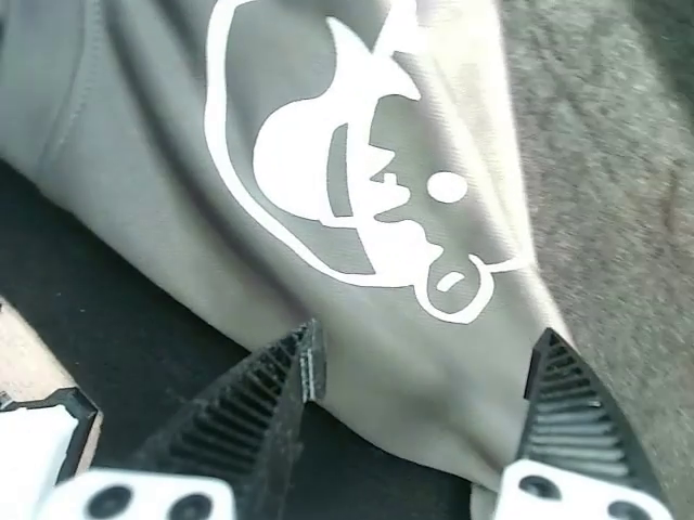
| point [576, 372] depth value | 9.1 cm |
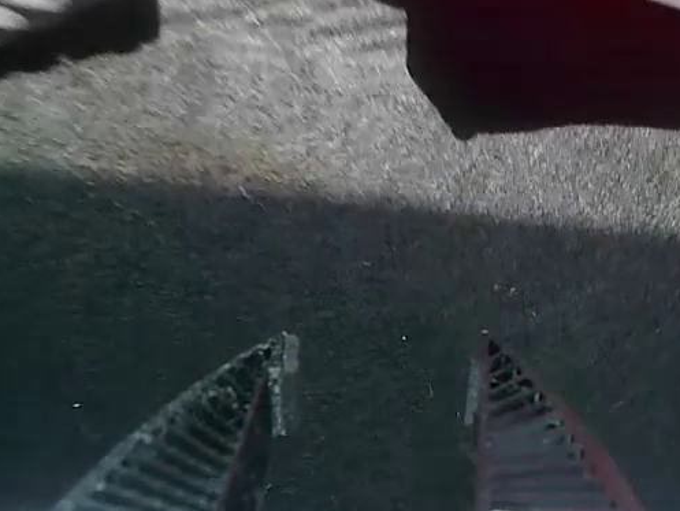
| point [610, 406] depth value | 22.4 cm |
